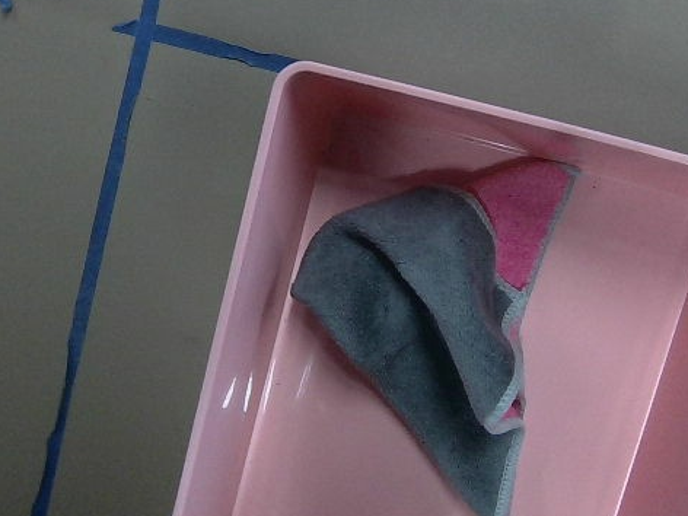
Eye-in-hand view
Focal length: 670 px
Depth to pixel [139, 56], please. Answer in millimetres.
About 398 millimetres.

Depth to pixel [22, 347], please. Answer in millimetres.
About 432 millimetres.

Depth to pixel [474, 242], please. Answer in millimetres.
About 354 millimetres.

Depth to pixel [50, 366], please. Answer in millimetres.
About 431 millimetres.

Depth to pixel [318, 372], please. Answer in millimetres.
About 408 millimetres.

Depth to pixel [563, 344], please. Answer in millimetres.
About 388 millimetres.

